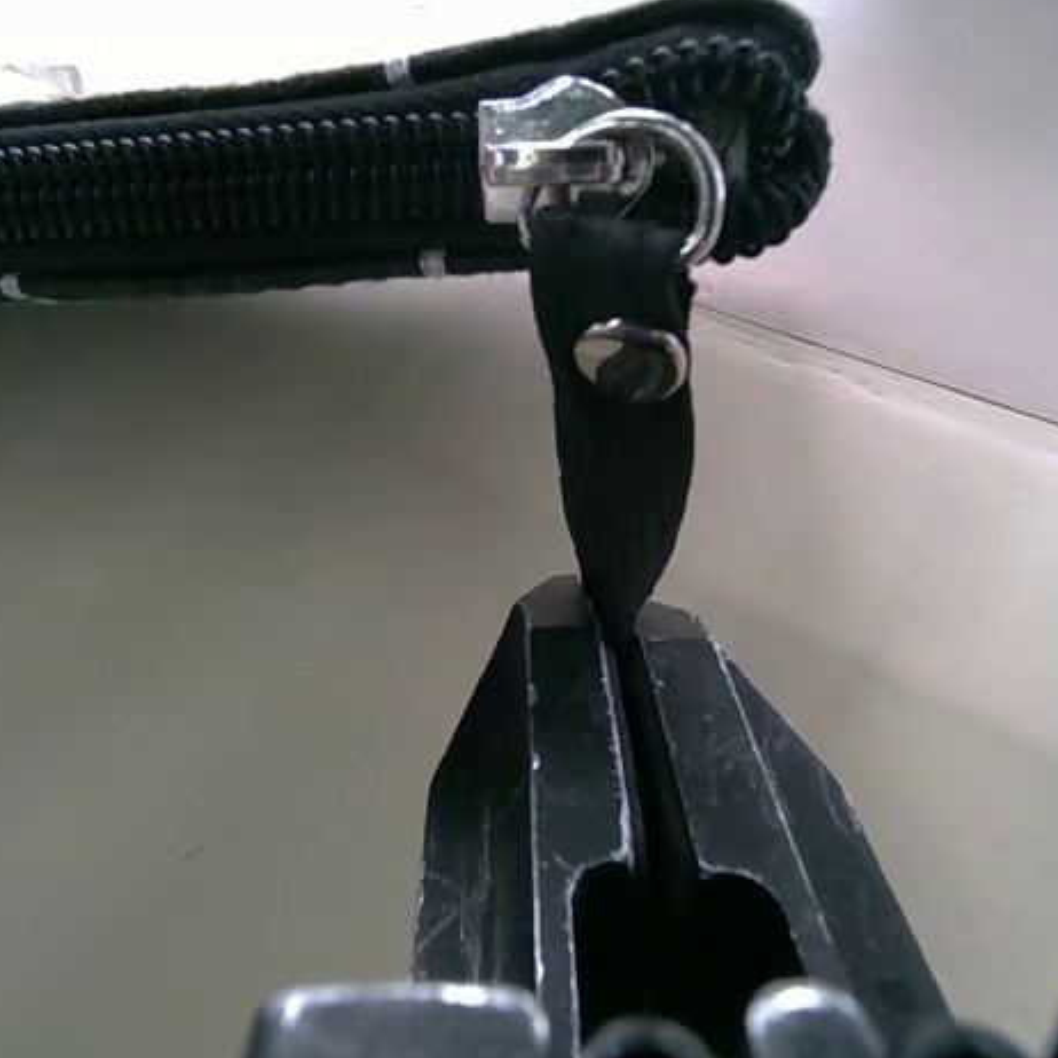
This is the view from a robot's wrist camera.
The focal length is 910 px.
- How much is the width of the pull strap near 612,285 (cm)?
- 1.2 cm
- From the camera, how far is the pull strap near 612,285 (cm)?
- 7.6 cm
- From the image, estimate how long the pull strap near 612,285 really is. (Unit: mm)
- 32 mm
